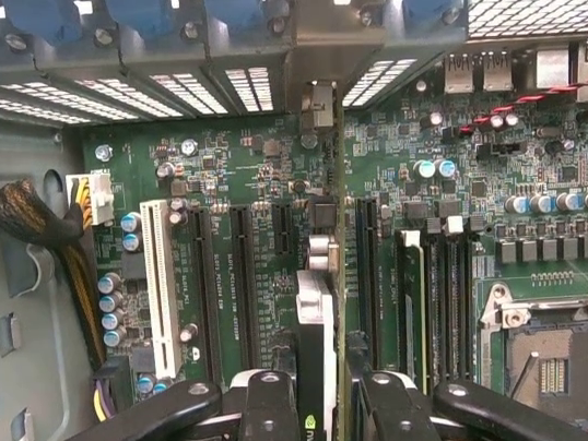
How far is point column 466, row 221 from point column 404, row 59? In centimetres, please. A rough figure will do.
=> 12 cm.
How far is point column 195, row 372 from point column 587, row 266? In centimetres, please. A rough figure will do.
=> 21 cm.
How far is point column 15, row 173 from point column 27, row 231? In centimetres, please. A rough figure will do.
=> 4 cm.
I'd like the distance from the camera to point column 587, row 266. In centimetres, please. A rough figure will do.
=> 22 cm.
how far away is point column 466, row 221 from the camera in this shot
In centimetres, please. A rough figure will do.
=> 22 cm.
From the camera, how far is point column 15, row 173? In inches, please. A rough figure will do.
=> 7 in.
